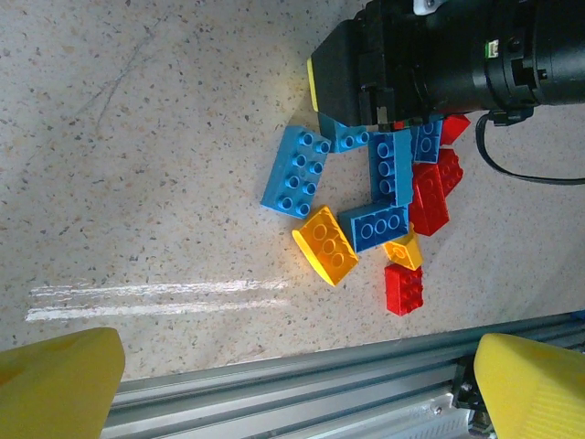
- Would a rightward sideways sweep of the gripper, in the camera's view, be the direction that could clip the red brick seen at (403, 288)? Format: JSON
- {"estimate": "yes"}
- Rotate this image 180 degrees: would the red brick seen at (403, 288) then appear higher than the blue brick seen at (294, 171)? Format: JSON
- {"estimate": "yes"}
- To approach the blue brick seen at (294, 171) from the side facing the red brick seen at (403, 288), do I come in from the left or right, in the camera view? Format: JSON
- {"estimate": "right"}
